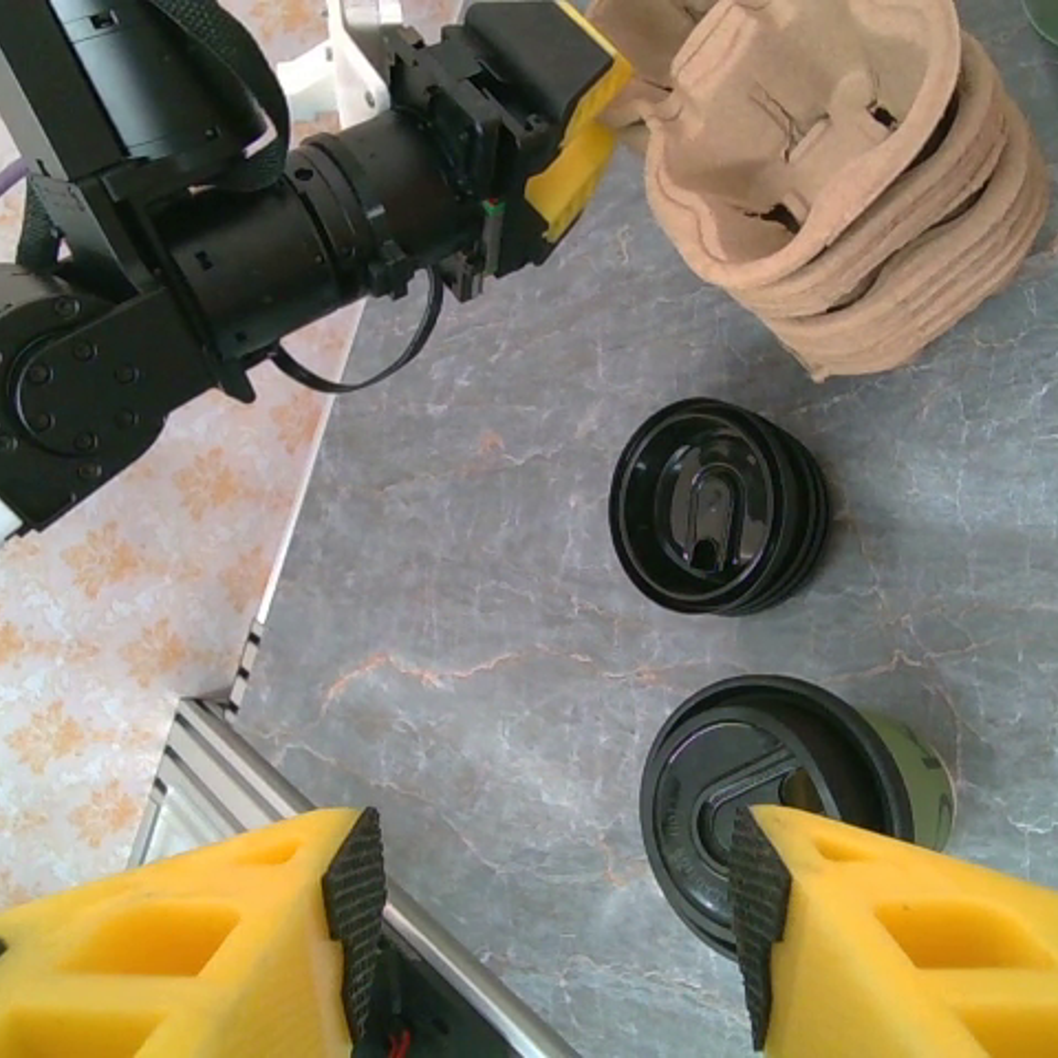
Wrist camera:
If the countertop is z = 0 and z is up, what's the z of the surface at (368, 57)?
195 mm.

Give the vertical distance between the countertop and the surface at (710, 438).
51 mm.

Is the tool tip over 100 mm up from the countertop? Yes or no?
Yes.

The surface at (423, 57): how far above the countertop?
201 mm.

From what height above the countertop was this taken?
369 mm.

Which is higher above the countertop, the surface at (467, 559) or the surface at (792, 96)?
The surface at (792, 96).

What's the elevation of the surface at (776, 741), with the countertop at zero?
121 mm.

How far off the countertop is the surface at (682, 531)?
44 mm.

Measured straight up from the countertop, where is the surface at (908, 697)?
0 mm.

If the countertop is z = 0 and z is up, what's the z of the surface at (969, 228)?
87 mm.

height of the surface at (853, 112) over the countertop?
85 mm.

